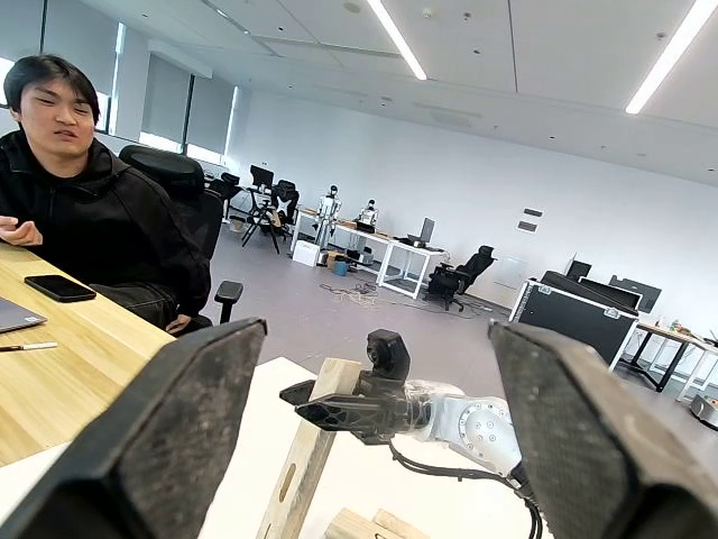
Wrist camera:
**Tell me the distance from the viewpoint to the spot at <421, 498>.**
That's 0.512 m.

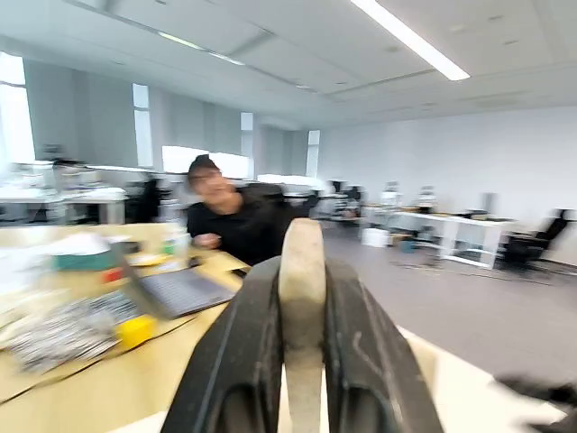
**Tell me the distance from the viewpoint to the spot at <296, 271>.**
That's 0.076 m.

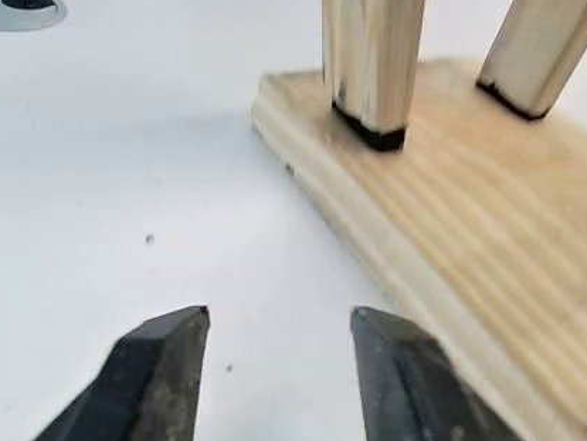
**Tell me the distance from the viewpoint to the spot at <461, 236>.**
That's 0.151 m.

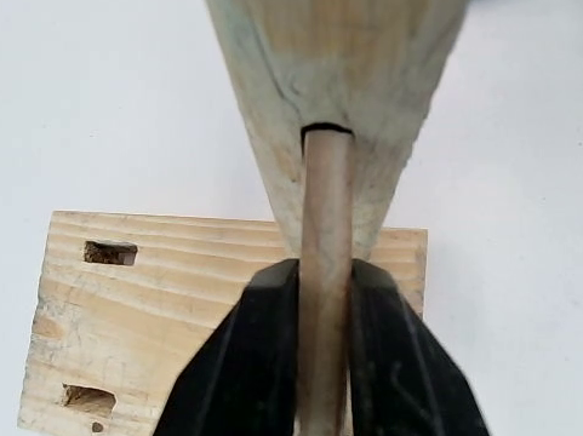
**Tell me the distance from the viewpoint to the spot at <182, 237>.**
That's 0.172 m.

